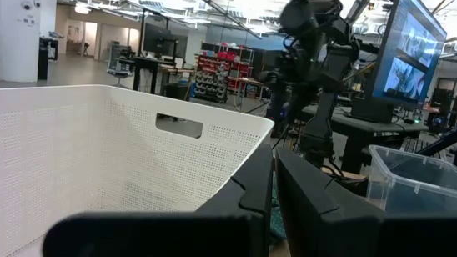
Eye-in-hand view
Which way should the end effector shift to line up with the white perforated basket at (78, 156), left or right?

Left

How much more forward travel do the fingers need to be level with the white perforated basket? Report lengths in metres.

0.250 m

